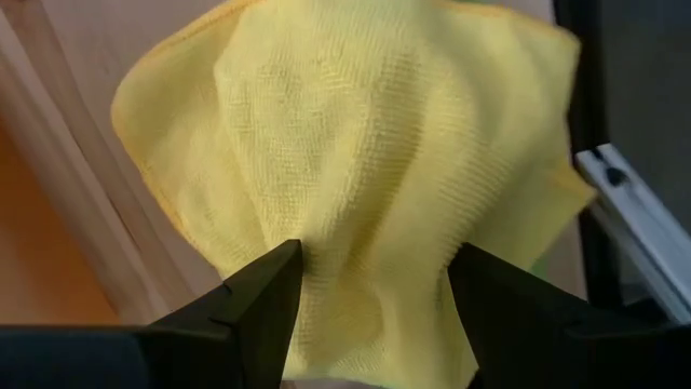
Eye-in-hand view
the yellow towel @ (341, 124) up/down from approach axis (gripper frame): Up: 4 cm
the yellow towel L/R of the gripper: Left
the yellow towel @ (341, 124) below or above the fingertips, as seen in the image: Above
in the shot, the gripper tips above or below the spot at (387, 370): Above
